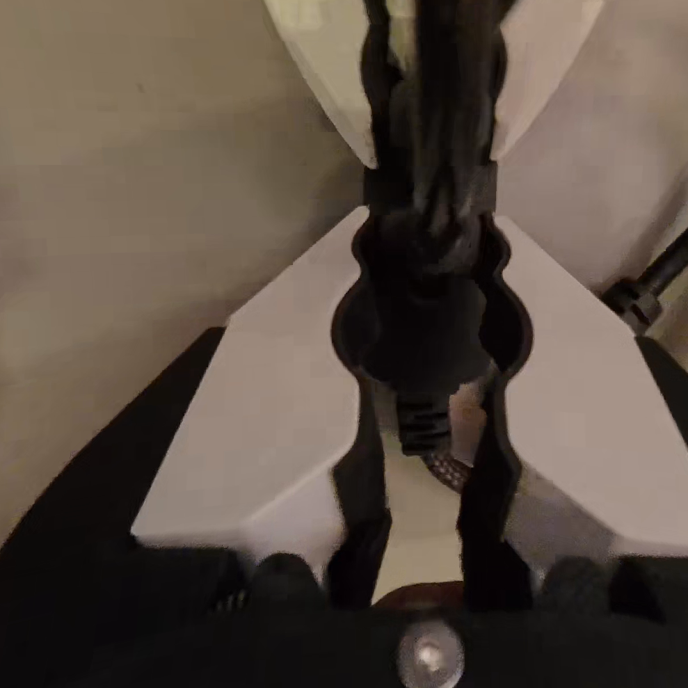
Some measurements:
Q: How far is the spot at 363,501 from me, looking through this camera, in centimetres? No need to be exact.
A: 9 cm.
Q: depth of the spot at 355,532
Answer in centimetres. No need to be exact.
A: 19 cm.
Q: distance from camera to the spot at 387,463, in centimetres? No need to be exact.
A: 19 cm.
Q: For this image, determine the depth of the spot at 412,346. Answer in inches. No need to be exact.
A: 6 in.
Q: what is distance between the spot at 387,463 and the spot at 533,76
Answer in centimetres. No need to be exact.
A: 13 cm.
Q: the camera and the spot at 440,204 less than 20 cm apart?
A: Yes.
